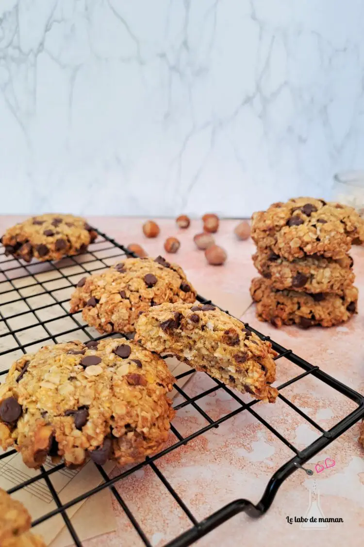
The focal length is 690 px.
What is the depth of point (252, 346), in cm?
33.5
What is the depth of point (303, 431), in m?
0.353
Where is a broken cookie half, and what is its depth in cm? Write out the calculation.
Pixel: (211, 345)
Edges: (143, 313), (275, 377)
Apparent span = √((275 - 143)² + (377 - 313)²) = 147 px
Real span ≈ 7.2 cm
Depth = focal length · real span / apparent span = 690 · 7.2 / 147 = 33.8 cm
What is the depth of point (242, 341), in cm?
33.5
